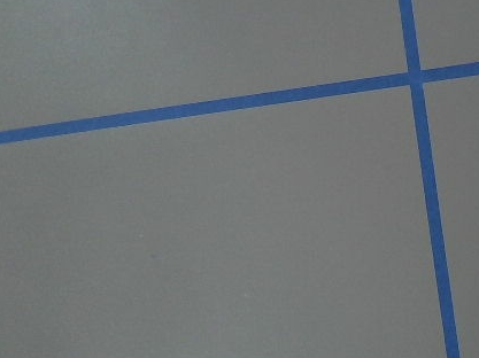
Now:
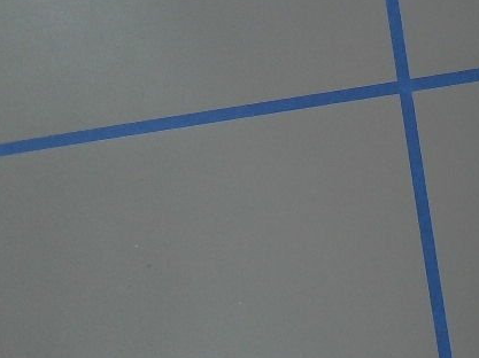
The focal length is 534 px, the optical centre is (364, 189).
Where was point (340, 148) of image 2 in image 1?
[349, 140]
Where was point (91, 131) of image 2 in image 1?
[95, 119]
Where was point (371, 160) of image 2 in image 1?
[380, 152]
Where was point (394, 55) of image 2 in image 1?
[405, 46]
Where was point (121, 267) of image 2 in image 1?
[124, 258]
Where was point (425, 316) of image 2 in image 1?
[433, 311]
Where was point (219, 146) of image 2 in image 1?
[226, 136]
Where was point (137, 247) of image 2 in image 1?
[141, 237]
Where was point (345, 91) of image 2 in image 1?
[354, 81]
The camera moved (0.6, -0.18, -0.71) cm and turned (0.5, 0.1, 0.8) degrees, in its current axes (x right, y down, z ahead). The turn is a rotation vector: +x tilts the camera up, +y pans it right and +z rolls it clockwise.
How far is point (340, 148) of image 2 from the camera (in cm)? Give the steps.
Match in image 1: (349, 140)
Lens distortion: small
Without the rotation = (349, 140) rotated by (-0.5, -0.1, -0.8) degrees = (347, 145)
Shift in x = 347 - 340 = 7 px, too small to triangulate
Depth ≈ 42.2 cm
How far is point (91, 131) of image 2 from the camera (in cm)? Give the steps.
Match in image 1: (95, 119)
Lens distortion: small
Without the rotation = (95, 119) rotated by (-0.5, -0.1, -0.8) degrees = (93, 127)
Shift in y = 127 - 131 = -4 px, too small to triangulate
Depth ≈ 43.0 cm
